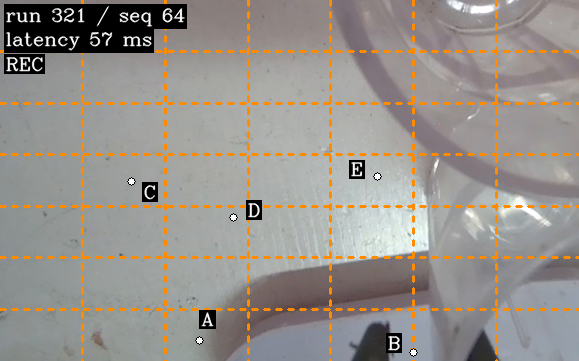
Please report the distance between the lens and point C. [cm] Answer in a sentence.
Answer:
The distance between the lens and point C is 17.7 cm.
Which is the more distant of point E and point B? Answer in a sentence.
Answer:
Comparing point E with point B, the object at greater depth is point B.
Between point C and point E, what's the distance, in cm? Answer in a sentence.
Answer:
The distance separating point C and point E is roughly 8.6 cm.
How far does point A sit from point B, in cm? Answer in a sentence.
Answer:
Point A lies at a distance from point B of about 8.7 cm.
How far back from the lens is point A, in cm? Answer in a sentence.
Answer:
From the lens, point A is about 20.3 cm away.
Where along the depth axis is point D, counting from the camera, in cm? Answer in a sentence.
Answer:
The distance between the camera and point D comes out to 17.7 cm.
